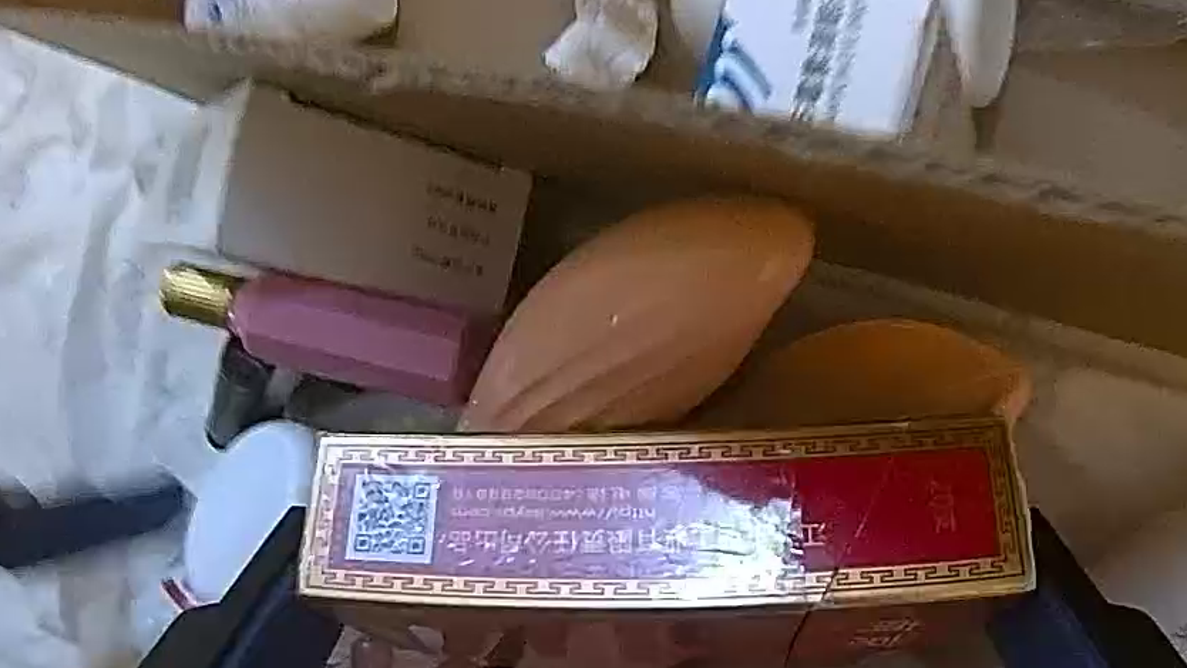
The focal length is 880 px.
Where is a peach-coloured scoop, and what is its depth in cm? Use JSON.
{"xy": [655, 309], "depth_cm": 9.5}
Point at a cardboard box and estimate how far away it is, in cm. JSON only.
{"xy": [813, 547], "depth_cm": 9.2}
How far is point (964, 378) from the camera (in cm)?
12.2
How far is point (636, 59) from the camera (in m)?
0.152
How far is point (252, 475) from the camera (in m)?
0.135
